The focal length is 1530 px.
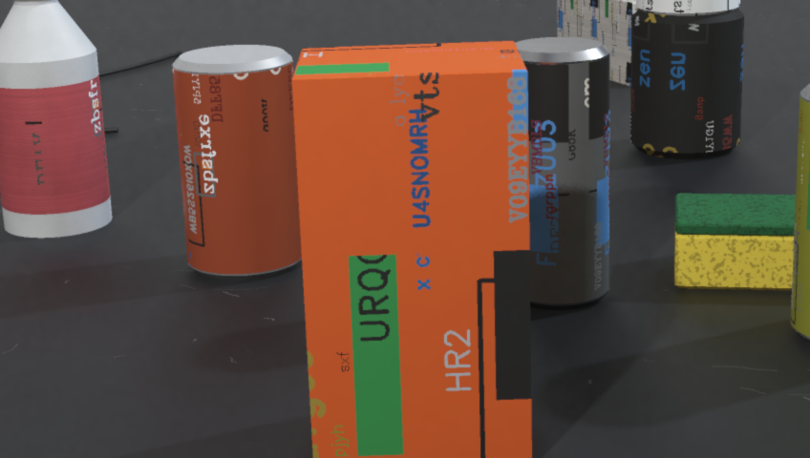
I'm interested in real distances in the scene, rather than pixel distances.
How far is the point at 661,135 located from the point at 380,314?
0.521 m

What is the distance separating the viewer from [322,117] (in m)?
0.573

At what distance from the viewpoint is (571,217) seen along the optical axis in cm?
77.1

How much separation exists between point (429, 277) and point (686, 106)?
1.684 ft

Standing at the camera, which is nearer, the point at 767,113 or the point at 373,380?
the point at 373,380

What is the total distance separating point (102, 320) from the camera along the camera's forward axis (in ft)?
2.621

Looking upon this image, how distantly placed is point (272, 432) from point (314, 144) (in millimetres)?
145

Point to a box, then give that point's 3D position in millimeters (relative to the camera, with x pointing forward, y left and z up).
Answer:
(415,249), at (588, -4, -8)

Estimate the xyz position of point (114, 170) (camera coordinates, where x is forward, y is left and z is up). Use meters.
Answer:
(1.101, 0.209, 0.042)

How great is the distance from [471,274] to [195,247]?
30.1 cm

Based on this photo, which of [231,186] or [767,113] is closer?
[231,186]

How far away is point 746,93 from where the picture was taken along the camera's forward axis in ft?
4.184

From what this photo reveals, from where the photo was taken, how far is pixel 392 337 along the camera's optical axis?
59.8 cm

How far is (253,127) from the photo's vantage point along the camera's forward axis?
2.711 ft

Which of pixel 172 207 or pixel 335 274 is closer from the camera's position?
pixel 335 274

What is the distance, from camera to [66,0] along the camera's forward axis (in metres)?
1.947

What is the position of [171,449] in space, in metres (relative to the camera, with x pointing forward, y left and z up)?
(0.643, 0.098, -0.093)

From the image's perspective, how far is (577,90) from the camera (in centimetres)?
75.3
